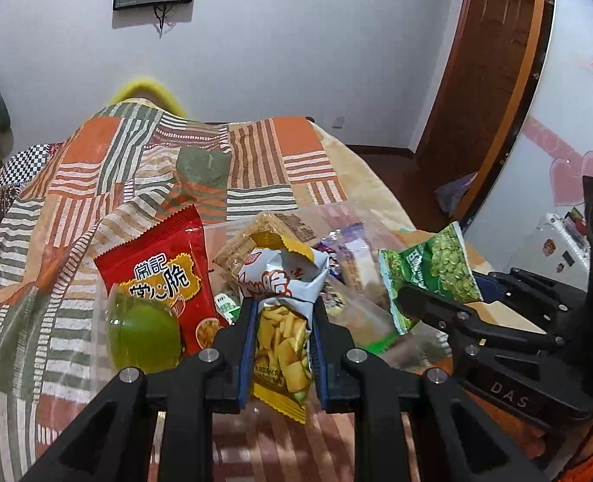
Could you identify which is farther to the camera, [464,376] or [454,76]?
[454,76]

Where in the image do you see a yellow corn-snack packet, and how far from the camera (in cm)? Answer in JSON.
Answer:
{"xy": [279, 329], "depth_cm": 10.5}

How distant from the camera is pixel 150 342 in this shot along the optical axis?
119 mm

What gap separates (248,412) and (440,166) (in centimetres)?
221.8

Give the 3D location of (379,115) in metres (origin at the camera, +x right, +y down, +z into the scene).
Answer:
(0.647, -0.953, 1.807)

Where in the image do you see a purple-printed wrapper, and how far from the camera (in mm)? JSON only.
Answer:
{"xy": [349, 247], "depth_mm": 205}

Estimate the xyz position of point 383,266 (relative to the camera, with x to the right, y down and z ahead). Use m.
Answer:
(0.057, 0.017, 0.167)

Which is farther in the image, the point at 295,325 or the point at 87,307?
the point at 87,307

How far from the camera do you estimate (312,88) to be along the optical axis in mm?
1461

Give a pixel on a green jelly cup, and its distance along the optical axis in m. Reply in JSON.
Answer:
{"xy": [141, 339], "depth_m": 0.116}

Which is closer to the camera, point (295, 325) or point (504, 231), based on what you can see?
point (295, 325)

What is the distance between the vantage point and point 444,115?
172.3cm

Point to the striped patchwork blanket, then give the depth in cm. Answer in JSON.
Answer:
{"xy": [266, 160], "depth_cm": 55.9}

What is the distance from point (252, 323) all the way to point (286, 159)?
20.11 inches

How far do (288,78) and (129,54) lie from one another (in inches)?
35.86

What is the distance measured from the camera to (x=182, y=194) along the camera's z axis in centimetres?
41.2

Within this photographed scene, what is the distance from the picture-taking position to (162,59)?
98.4cm

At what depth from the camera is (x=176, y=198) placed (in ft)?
1.31

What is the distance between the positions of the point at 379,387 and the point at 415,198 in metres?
1.83

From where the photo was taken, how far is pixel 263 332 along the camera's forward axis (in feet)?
0.35

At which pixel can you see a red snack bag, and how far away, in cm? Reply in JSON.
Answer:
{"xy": [163, 277], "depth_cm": 15.4}

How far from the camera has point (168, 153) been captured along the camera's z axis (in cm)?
44.0
